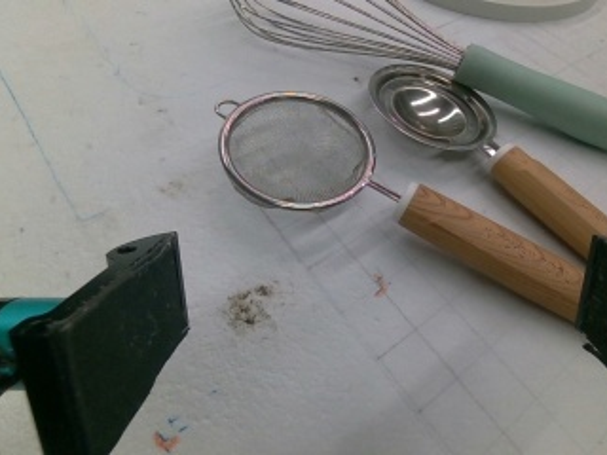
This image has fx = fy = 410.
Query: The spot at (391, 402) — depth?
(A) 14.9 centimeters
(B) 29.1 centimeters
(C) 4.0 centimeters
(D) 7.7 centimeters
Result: A
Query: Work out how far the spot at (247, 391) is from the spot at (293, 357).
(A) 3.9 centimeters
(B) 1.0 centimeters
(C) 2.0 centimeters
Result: C
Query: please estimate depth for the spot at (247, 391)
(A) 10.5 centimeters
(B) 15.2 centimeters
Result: B
